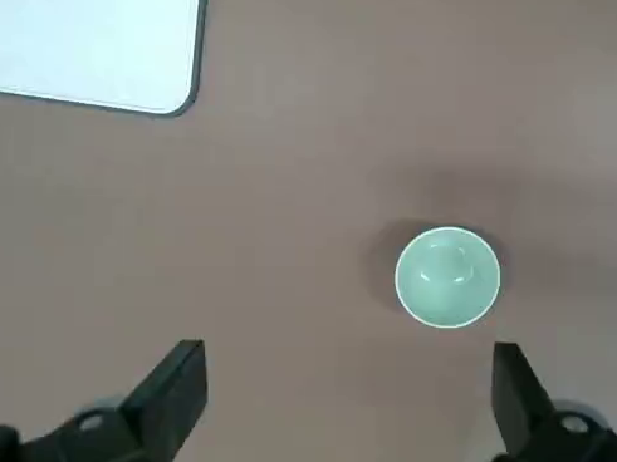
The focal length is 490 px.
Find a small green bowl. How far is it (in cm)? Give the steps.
Location: (446, 270)
Opposite edges: (395, 278), (499, 278)
Span in pixels = 499 − 395 = 104 px
True span ≈ 12.1 cm
Depth = focal length × true span / span in pixels = 490 × 12.1 / 104 = 57.0 cm
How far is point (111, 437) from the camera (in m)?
0.091
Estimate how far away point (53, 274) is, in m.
0.624
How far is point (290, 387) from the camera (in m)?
0.637
